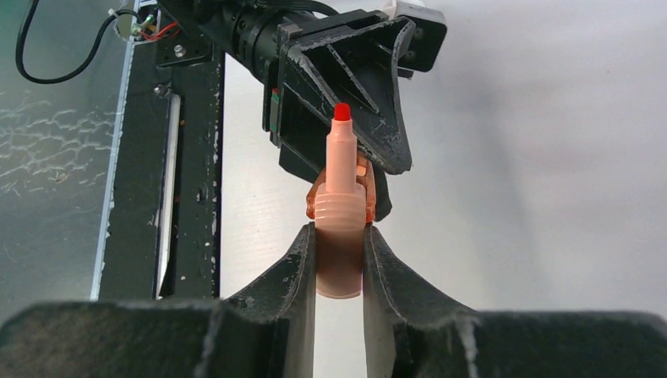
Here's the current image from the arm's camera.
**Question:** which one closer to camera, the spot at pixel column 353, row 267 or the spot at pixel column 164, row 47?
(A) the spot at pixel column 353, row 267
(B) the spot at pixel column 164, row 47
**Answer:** (A)

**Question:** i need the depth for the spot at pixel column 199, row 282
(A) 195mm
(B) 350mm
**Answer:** (B)

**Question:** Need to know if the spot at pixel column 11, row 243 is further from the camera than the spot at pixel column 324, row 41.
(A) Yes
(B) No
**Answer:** (A)

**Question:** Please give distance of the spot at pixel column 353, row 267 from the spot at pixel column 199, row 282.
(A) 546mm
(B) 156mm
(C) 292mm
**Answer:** (C)

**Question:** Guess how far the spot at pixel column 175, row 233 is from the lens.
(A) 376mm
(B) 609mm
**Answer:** (A)

